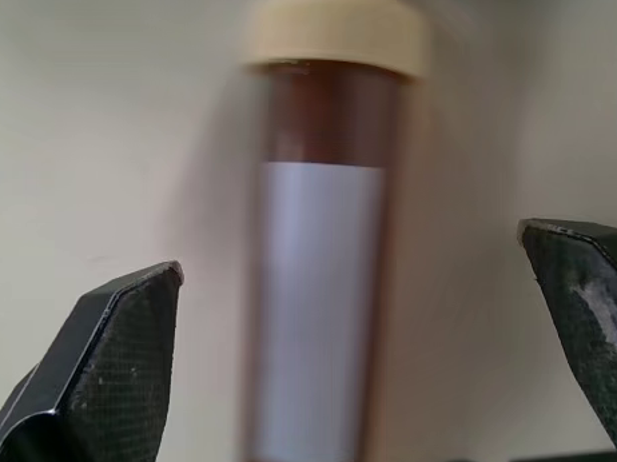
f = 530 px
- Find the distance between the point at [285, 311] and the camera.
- approximately 10.3 cm
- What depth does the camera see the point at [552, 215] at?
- approximately 11.1 cm
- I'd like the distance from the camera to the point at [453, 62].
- approximately 11.6 cm
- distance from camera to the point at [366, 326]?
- approximately 10.3 cm
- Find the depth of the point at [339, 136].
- approximately 9.8 cm
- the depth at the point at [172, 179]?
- approximately 12.8 cm
